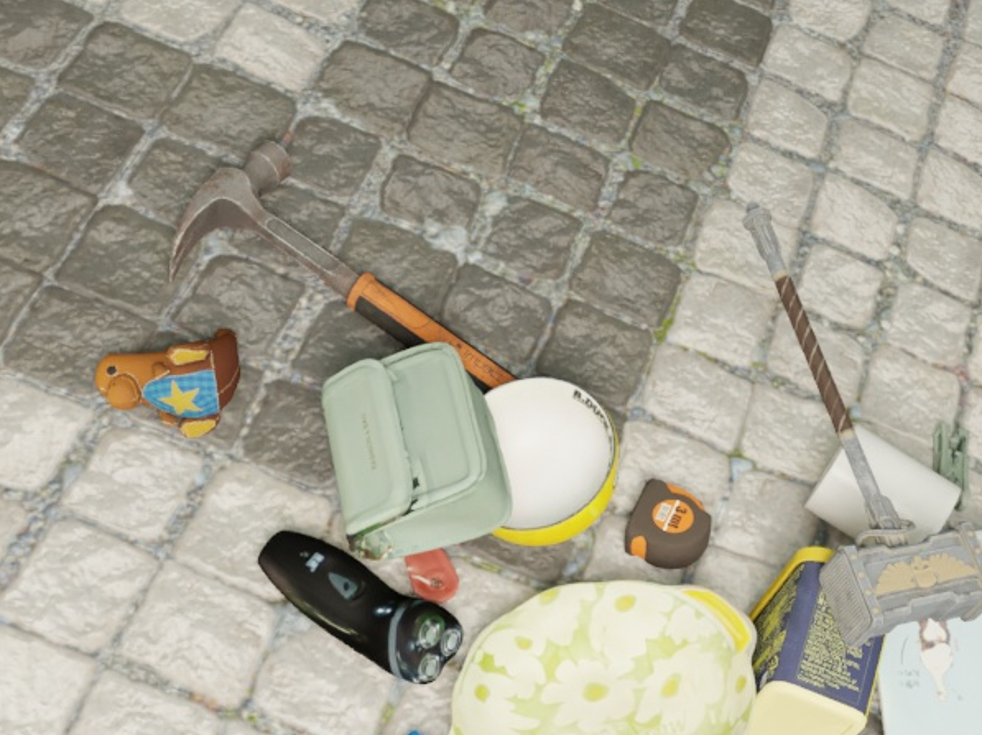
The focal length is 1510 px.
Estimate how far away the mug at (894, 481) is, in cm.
113.7
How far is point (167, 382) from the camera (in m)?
0.997
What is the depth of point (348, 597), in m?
0.939
